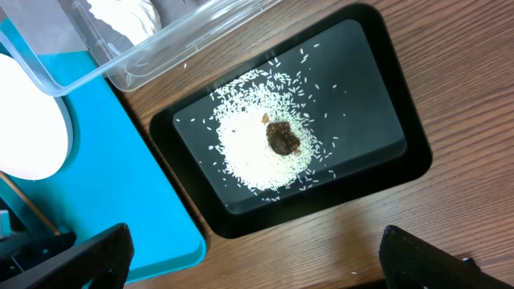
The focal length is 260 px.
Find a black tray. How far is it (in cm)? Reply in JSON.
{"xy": [381, 157], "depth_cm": 30.8}
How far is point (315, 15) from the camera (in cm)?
26.9
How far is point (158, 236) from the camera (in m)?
0.42
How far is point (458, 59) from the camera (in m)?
0.26
